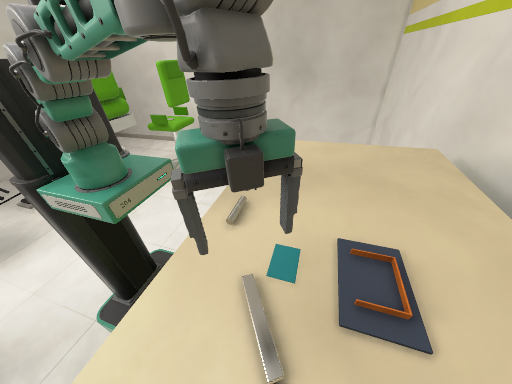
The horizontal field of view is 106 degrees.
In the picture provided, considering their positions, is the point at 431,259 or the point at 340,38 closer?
the point at 431,259

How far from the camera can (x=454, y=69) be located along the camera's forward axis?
111.5cm

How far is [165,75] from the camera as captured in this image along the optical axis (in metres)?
2.022

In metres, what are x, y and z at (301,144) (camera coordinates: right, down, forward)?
(0.248, -0.259, 1.054)

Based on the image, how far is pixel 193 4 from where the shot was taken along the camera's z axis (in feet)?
0.374

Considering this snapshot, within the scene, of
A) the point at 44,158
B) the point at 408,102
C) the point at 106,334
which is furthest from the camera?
the point at 408,102

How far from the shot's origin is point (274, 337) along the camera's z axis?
34.2 cm

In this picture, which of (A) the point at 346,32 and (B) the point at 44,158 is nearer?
(B) the point at 44,158

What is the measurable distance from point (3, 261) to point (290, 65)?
3516 mm

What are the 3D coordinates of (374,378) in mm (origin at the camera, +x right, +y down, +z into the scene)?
(180, 283, 293)

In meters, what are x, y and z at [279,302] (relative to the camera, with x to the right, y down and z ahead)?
(0.047, 0.223, 0.389)

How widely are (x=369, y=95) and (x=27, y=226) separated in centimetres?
409.3

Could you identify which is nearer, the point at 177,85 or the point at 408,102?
the point at 408,102

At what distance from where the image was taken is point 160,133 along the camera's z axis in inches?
150.94

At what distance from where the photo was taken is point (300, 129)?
295.3 cm

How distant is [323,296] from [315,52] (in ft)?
9.279

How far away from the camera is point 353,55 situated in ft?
7.490

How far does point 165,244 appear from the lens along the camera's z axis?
1.670 metres

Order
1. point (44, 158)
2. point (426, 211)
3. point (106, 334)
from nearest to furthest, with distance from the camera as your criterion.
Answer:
point (426, 211) < point (44, 158) < point (106, 334)

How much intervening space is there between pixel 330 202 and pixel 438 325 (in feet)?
1.201

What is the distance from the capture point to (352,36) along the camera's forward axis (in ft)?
7.198

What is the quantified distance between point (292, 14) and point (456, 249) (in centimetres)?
283.0

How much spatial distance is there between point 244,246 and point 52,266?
195.3 cm
